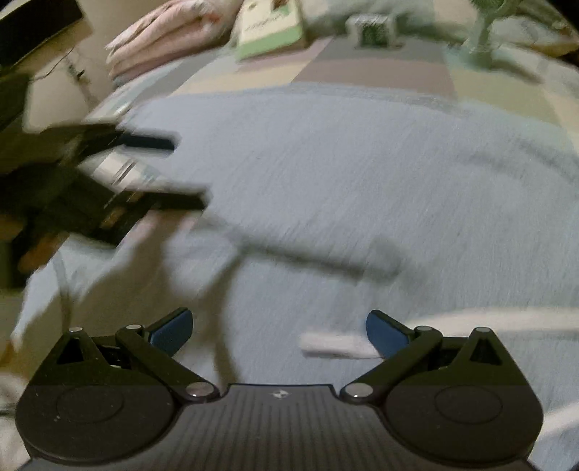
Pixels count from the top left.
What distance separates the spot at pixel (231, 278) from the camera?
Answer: Roughly 19.9 cm
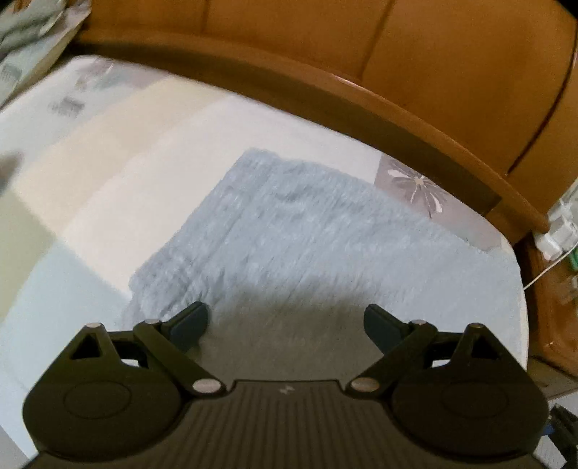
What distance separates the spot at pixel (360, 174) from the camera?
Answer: Roughly 30.1 cm
